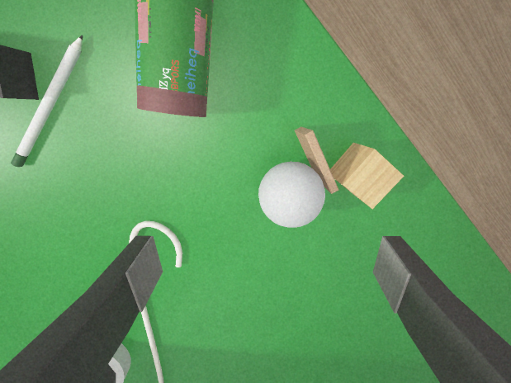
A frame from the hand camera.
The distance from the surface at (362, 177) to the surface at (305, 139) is 0.06 meters.
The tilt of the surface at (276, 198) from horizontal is 38 degrees.
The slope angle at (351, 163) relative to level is 90 degrees.
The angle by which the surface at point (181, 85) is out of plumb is 65 degrees.
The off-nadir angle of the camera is 20 degrees.
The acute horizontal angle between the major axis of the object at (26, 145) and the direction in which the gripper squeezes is 52 degrees.
